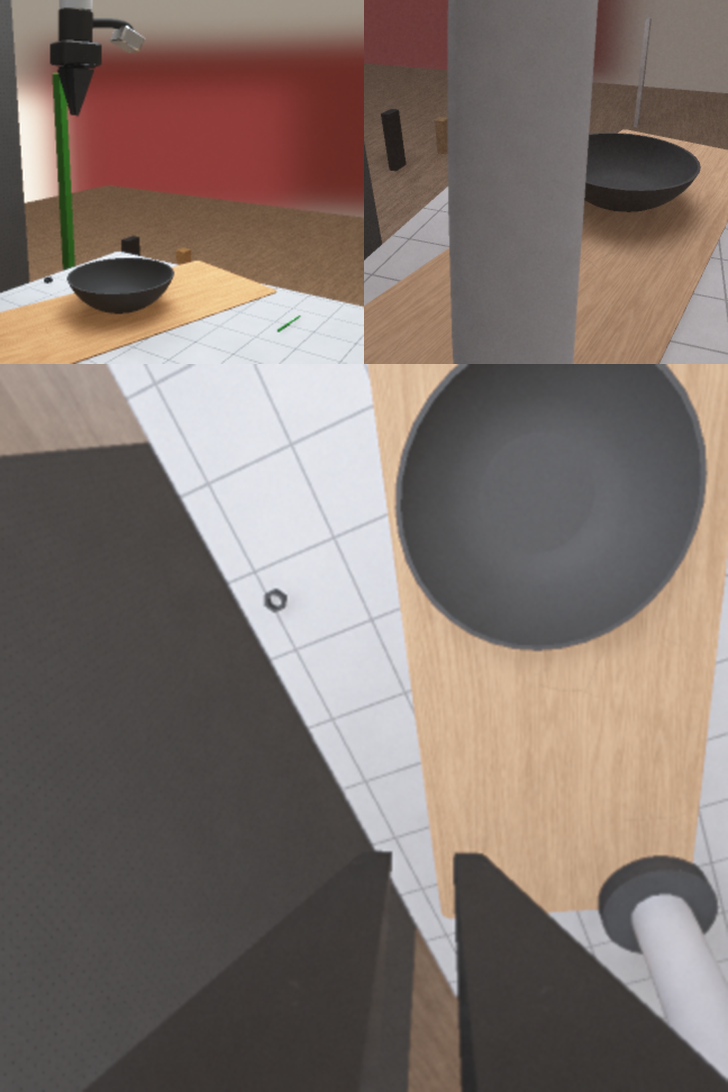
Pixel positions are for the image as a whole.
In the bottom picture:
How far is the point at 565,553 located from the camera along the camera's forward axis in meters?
0.356

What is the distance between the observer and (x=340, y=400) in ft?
1.119

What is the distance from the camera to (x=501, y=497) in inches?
13.66

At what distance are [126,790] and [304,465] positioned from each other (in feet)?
1.602

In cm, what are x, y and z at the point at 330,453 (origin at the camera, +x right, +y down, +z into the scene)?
(-1.8, -15.9, 35.4)

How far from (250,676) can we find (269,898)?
40.4 cm

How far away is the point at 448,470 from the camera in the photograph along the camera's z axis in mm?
335

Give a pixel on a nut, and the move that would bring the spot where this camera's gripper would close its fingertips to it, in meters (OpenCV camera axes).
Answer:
[276, 607], offset (-0.068, -0.105, 0.272)

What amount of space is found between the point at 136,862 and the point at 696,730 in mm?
584

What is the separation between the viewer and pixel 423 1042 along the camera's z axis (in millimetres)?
1972

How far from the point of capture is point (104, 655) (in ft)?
2.519

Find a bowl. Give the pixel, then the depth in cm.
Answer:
(548, 497), 34.4 cm

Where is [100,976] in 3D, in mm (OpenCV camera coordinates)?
(-249, 236, 603)

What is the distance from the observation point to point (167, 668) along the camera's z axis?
883mm

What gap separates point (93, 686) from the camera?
0.733 m
